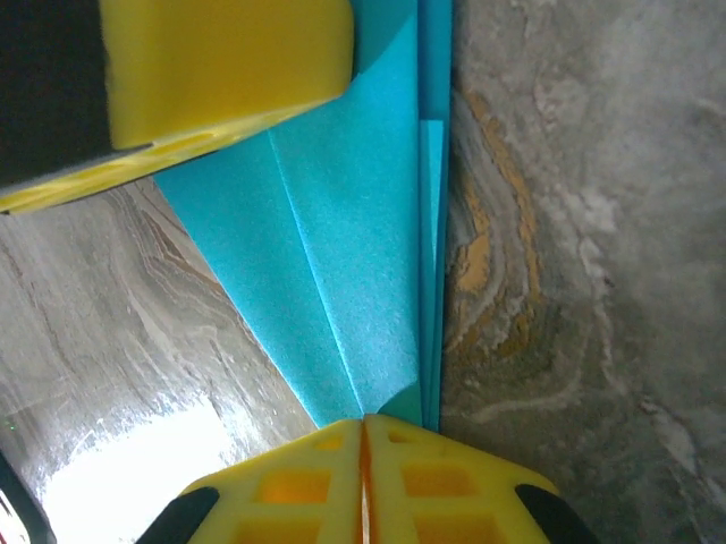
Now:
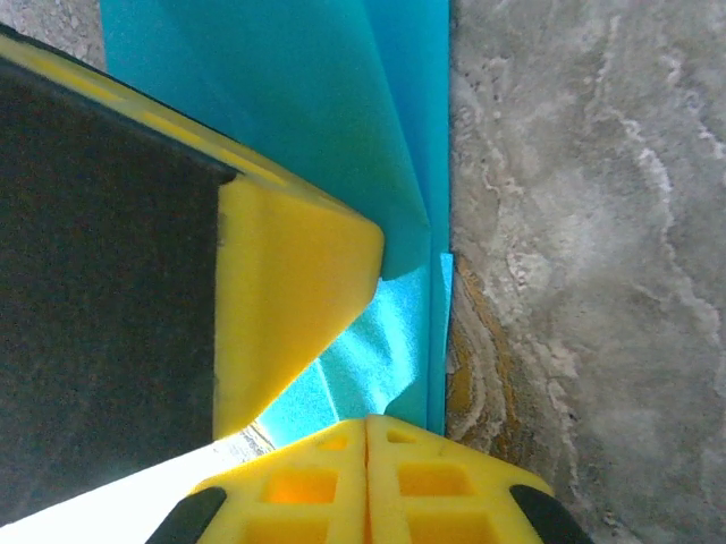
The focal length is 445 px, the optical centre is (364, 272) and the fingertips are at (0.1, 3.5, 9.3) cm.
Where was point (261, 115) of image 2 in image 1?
out of view
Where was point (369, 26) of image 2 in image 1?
out of view
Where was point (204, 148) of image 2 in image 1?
out of view
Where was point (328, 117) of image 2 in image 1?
out of view
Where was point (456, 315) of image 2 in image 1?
[472, 172]
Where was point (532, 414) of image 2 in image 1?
[559, 284]
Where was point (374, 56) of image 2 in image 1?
out of view
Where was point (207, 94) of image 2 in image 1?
out of view
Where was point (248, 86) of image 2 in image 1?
out of view
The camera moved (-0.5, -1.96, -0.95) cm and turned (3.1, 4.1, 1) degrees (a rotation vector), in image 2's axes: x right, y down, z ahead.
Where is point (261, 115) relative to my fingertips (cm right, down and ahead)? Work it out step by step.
In image 1: out of view, so can't triangulate
Estimated depth ~ 9.3 cm
Right of the camera = (x - centre x) * depth / focal length = (261 - 364) * 9.3 / 445 = -2.2 cm
Down from the camera = (y - centre y) * depth / focal length = (115 - 272) * 9.3 / 445 = -3.3 cm
From the fingertips = (right, down, depth) - fingertips = (-2.2, -3.3, 9.3) - (0.1, 3.5, 9.3) = (-2.3, -6.8, 0.0) cm
Is that point where the fingertips would close? no
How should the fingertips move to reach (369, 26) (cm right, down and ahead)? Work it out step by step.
In image 1: out of view, so can't triangulate
Estimated depth ~ 7.6 cm
Right of the camera = (x - centre x) * depth / focal length = (369 - 364) * 7.6 / 445 = 0.1 cm
Down from the camera = (y - centre y) * depth / focal length = (26 - 272) * 7.6 / 445 = -4.2 cm
From the fingertips = (right, down, depth) - fingertips = (0.1, -4.2, 7.6) - (0.1, 3.5, 9.3) = (0.0, -7.7, -1.7) cm
Is that point where the fingertips would close? no
